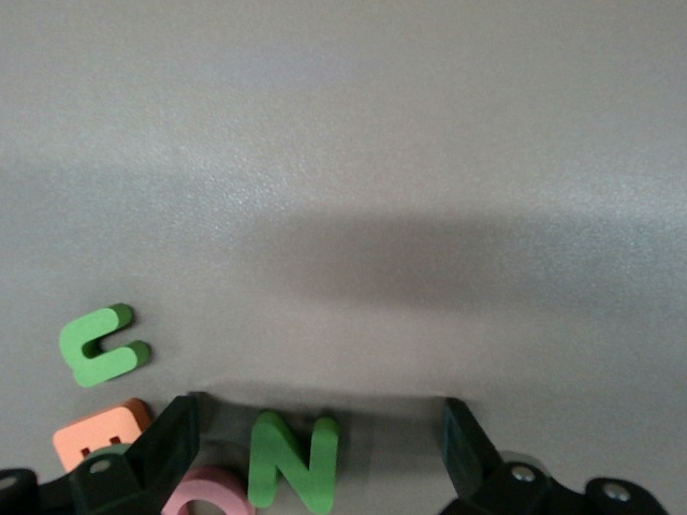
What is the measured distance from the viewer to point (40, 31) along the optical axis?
0.137 m

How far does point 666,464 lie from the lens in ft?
0.465

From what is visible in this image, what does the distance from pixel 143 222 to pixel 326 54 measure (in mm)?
83

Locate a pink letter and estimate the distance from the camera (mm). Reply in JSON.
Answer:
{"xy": [209, 495], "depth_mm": 143}

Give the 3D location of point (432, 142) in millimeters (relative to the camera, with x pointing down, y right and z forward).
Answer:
(-39, 28, 135)

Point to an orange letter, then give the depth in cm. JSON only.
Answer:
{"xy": [99, 433], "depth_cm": 14.3}

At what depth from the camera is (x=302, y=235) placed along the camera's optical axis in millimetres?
140

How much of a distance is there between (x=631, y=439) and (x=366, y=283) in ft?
0.347

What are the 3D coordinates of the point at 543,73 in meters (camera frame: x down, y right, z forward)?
(-0.060, 0.063, 0.131)

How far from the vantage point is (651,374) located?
0.139m

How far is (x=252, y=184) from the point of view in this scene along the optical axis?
0.456ft

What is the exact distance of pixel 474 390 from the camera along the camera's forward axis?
14.2cm

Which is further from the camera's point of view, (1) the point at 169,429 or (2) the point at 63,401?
(2) the point at 63,401

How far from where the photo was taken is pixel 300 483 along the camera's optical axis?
140 mm

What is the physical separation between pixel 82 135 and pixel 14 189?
31 millimetres

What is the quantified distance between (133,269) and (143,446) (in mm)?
59

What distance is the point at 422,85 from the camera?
0.133 meters
